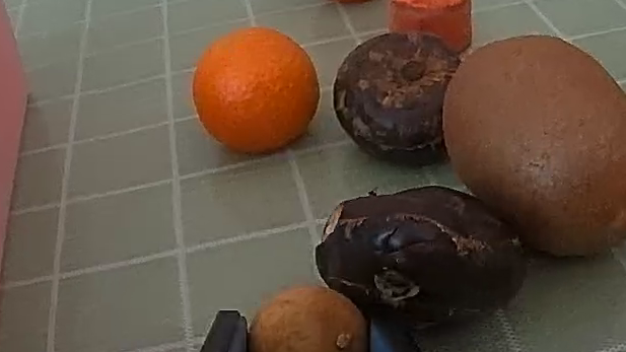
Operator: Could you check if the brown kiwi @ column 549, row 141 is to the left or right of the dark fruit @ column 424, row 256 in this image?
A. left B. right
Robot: B.
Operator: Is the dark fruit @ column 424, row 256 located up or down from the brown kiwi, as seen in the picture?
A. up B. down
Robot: B.
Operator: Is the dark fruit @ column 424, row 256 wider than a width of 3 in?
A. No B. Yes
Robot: A.
